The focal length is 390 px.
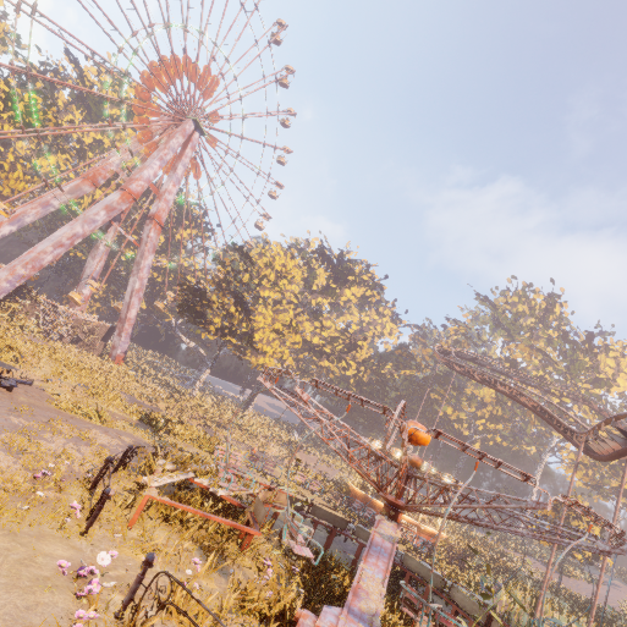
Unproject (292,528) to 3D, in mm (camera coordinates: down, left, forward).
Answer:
(3682, 332, 6681)

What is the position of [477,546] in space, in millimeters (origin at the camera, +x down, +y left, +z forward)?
(19321, -13640, 31554)

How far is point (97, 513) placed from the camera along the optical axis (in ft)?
21.6

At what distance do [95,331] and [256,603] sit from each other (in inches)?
1642

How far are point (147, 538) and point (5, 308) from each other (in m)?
34.2

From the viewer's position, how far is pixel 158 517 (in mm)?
8478

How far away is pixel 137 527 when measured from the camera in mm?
7718

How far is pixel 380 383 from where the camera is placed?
7632cm

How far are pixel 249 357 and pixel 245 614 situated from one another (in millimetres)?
37747

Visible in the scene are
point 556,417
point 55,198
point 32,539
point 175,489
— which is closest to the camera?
point 32,539

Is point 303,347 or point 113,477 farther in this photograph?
point 303,347

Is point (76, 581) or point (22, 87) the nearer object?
point (76, 581)

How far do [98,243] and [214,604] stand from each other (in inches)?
1817

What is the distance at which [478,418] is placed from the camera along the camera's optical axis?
66.3m

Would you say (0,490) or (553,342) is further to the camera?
(553,342)

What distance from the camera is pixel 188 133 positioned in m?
43.4

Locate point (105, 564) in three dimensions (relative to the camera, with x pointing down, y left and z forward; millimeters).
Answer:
(3467, 2850, 5523)

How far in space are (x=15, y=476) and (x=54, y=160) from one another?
6856 cm

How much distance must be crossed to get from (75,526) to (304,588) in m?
5.00

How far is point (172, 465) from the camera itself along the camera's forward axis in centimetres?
1029

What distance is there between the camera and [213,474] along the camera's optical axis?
1108cm

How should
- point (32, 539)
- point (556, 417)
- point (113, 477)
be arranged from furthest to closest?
point (556, 417) > point (113, 477) > point (32, 539)

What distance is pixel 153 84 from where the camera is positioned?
41.6m
